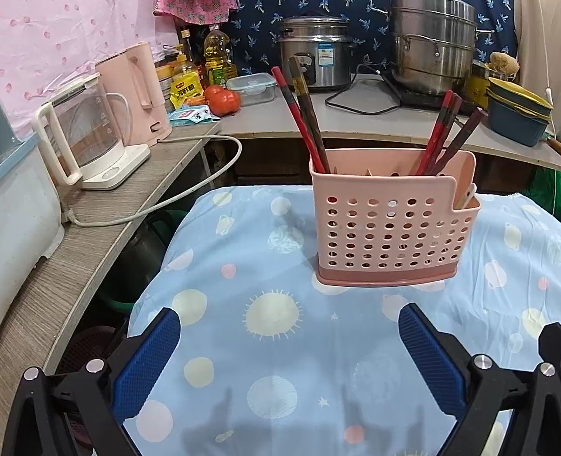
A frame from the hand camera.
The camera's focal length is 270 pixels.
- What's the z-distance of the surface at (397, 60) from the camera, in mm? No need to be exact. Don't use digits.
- six hundred forty-three millimetres
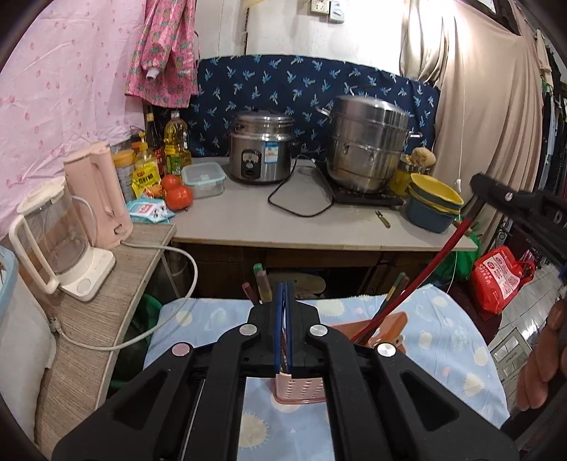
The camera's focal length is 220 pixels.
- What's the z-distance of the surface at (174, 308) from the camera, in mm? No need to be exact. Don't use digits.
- three hundred eighty-nine millimetres
